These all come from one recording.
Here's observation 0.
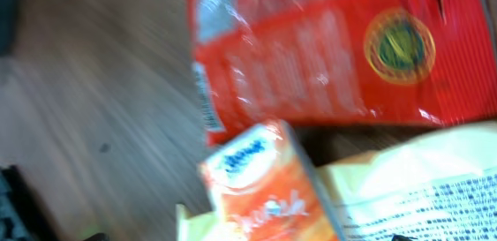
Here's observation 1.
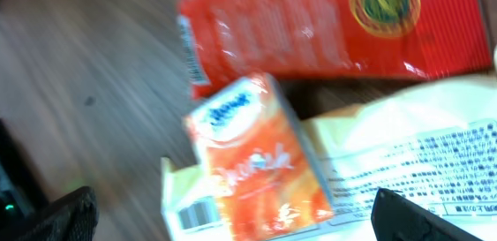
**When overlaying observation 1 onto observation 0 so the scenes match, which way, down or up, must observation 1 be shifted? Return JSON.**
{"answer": "down"}

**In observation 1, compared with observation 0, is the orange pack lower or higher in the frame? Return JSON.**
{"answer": "higher"}

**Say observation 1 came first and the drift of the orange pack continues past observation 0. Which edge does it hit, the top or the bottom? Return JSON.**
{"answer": "the bottom"}

